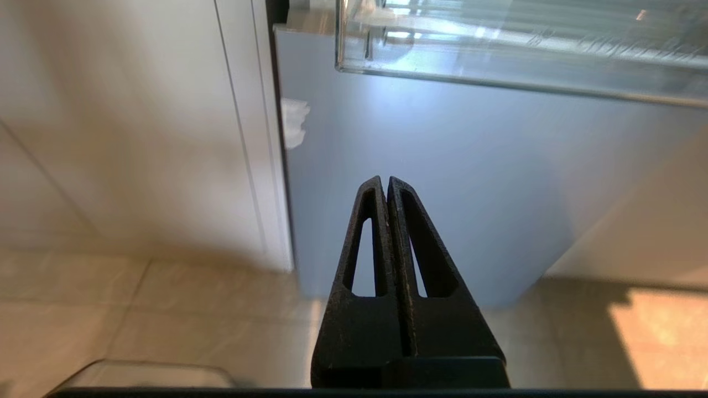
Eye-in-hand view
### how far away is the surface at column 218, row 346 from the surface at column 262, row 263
Roughly 247 millimetres.

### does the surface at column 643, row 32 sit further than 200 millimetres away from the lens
yes

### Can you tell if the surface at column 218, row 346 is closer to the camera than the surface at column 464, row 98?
no

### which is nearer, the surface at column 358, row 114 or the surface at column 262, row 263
The surface at column 358, row 114, I think.

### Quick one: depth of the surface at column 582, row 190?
The depth is 658 millimetres.

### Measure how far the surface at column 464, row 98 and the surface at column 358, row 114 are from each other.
Around 154 millimetres, point to point.

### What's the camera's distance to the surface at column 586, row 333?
Maybe 1047 millimetres.

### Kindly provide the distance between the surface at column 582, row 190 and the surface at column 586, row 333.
Straight line: 624 millimetres.

